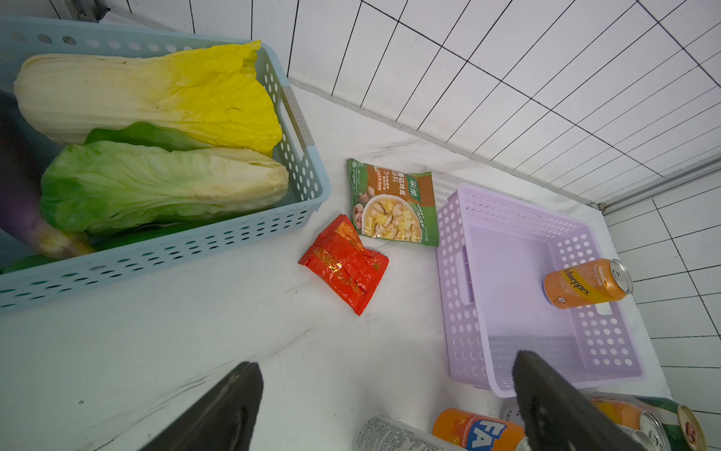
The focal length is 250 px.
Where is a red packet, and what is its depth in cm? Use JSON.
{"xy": [351, 267], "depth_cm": 31.8}
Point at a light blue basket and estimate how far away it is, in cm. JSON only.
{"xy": [116, 43], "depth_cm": 24.4}
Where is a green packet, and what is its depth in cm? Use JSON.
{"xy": [391, 196], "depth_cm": 39.7}
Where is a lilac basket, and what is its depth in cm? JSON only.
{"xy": [507, 241], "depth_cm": 48.9}
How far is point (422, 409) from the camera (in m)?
0.312
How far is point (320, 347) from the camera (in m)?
0.288
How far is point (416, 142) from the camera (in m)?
0.486
